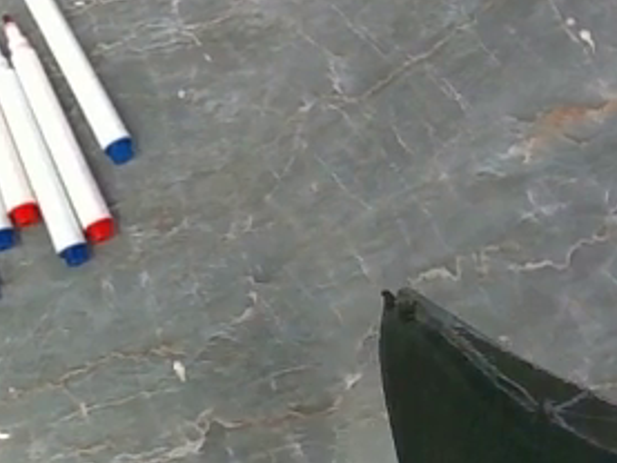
From this vantage point, how far off is point (136, 16)?
[a] 30cm
[b] 108cm
[c] 16cm
[d] 57cm
[a] 30cm
Where along the depth axis is point (408, 67), counting from the camera?
[a] 7cm
[b] 61cm
[c] 30cm
[d] 15cm
[c] 30cm
Is point (172, 105) in excess of 17cm from the lens?
[a] Yes
[b] No
[a] Yes
How far off is point (408, 67) from point (384, 165)?
[a] 4cm
[b] 7cm
[c] 2cm
[a] 4cm
Can you tell how far point (520, 277) is from the camera?
[a] 29cm
[b] 57cm
[a] 29cm
how far away is point (108, 174) from the camera in this shot
[a] 28cm
[b] 14cm
[a] 28cm
